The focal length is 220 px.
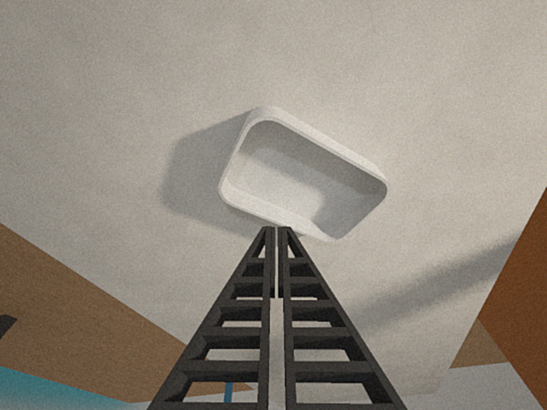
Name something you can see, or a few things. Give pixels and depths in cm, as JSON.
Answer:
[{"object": "tray", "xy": [300, 178], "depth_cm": 21.0}]

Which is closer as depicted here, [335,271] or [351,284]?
[335,271]

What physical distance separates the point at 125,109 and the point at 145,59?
0.043 meters

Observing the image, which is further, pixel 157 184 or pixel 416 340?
pixel 416 340

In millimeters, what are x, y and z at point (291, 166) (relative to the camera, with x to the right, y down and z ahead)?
(16, -36, 202)

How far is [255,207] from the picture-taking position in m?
0.210

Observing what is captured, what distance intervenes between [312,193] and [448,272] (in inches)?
10.10

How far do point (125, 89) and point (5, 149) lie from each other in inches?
5.11

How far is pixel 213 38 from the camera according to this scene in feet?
0.476

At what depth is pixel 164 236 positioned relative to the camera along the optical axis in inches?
10.25

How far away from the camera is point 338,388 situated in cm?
70.6

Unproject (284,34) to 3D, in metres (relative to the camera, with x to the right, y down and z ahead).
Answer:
(0.007, -0.112, 0.145)

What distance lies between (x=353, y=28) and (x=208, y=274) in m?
0.306

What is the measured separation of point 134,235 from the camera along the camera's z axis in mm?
259

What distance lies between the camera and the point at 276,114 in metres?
0.158

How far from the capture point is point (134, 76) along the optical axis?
158 millimetres

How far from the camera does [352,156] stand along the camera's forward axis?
0.181 m

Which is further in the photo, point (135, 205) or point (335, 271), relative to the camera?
point (335, 271)
